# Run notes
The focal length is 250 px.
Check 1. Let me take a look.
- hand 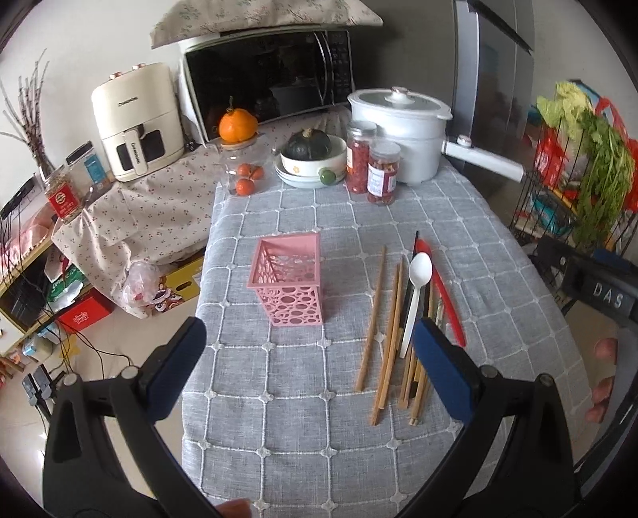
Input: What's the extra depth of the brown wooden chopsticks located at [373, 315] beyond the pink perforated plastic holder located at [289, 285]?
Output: 6.4 centimetres.
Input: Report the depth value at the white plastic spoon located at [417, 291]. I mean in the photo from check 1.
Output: 30.7 centimetres.
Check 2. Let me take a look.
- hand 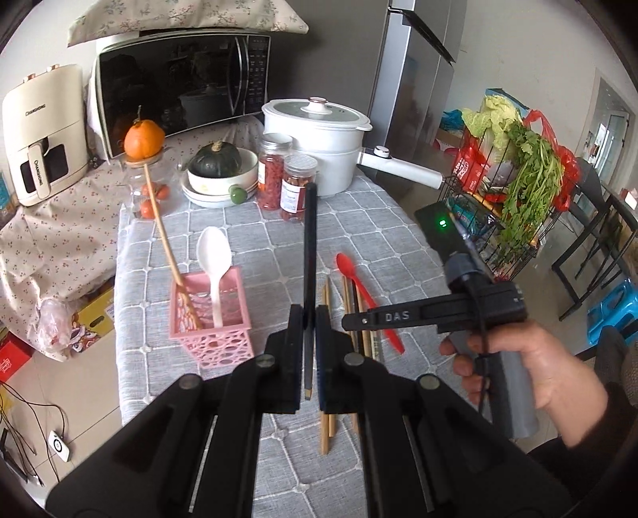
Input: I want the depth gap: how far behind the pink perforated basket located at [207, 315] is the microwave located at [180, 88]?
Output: 12.0 centimetres.
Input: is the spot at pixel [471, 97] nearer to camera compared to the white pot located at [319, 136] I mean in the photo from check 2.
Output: No.
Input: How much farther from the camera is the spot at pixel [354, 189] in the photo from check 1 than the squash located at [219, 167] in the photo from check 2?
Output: 7.6 centimetres.
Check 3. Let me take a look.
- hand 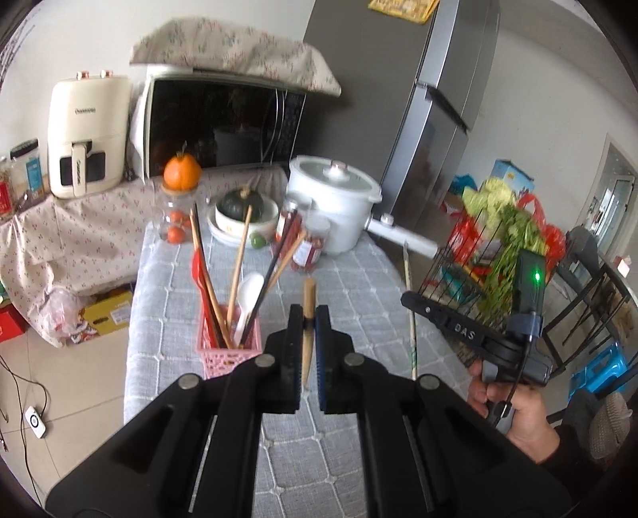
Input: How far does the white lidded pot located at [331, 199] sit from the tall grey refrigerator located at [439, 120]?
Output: 52.2 centimetres.
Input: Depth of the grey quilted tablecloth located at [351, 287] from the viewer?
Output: 53.4 centimetres.
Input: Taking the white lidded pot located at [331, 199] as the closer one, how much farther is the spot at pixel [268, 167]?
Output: 25.3 centimetres.
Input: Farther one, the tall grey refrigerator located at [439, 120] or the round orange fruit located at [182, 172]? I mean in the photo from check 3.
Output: The tall grey refrigerator.
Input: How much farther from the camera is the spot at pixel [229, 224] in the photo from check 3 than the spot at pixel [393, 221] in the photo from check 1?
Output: 6.9 centimetres.
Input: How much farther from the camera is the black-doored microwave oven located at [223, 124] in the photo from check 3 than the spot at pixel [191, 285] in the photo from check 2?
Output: 28.8 centimetres.
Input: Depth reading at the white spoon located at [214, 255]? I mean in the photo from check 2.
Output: 23.1 centimetres.
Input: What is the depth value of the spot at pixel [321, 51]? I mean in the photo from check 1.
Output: 48.0 centimetres.
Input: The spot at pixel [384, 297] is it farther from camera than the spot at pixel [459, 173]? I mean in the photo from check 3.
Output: No.
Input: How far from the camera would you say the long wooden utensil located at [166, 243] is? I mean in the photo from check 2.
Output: 21.4 centimetres.
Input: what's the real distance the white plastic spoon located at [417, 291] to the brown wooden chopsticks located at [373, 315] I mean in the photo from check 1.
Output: 6.9 centimetres.
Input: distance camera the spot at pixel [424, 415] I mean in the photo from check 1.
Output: 20.8 centimetres.
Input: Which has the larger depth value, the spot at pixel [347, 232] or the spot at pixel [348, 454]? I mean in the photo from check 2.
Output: The spot at pixel [347, 232].
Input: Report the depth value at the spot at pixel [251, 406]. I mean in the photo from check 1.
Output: 24.0 centimetres.
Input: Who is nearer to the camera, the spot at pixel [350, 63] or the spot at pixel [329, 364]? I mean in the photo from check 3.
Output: The spot at pixel [329, 364].
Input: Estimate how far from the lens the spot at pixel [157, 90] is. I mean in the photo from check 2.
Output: 36.1 centimetres.
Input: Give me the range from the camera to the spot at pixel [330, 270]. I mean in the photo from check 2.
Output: 39.1 centimetres.
